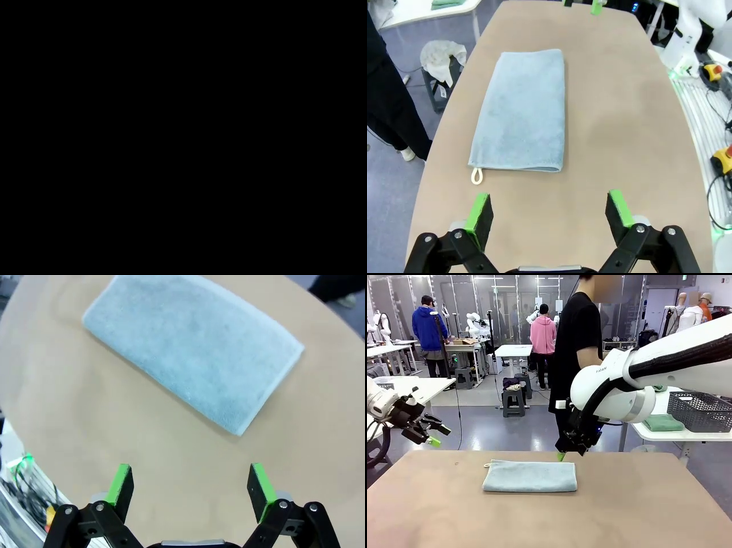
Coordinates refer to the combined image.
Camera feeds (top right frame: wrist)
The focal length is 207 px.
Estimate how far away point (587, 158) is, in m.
0.388
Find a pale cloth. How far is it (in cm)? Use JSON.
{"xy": [442, 57], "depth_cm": 117.3}
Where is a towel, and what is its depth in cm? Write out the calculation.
Position in the image: (522, 111)
Opposite edges: (478, 116), (565, 116)
Apparent size = 565 - 478 = 87 px
Real size ≈ 18.4 cm
Distance = focal length * real size / apparent size = 207 * 18.4 / 87 = 43.8 cm
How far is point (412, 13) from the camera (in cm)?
75.5
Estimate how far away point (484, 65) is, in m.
0.516
